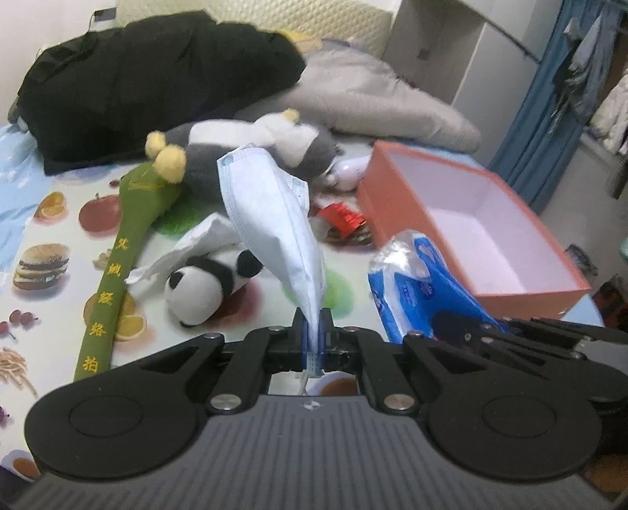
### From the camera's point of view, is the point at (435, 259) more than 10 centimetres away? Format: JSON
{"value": true}

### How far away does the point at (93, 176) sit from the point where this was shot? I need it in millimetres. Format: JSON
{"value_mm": 407}

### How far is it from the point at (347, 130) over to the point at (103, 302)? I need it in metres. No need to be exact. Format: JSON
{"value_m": 0.68}

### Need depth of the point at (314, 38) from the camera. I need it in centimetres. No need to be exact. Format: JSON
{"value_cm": 121}

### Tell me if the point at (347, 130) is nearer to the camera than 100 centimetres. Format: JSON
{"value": true}

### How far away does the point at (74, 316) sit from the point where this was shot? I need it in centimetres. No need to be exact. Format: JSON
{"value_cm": 24}

